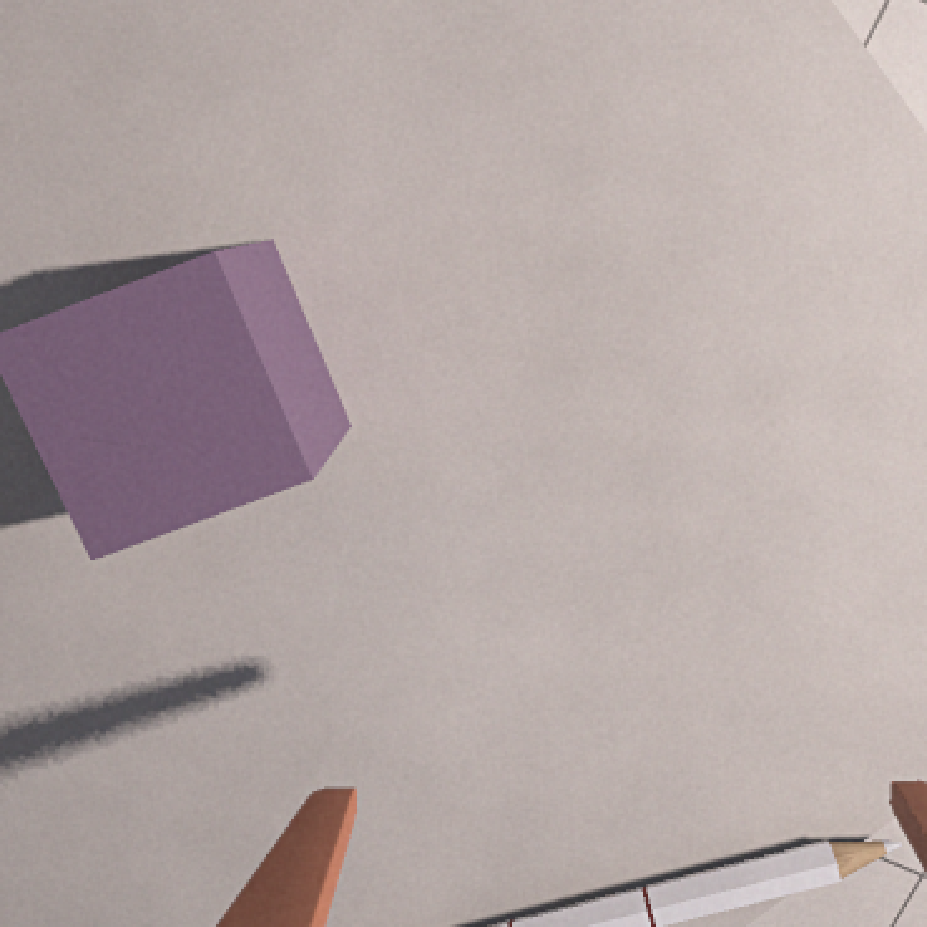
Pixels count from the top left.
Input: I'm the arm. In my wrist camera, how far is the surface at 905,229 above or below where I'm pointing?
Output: up: 6.7 cm
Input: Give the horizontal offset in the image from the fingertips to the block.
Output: left: 7.3 cm
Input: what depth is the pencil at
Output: 24.0 cm
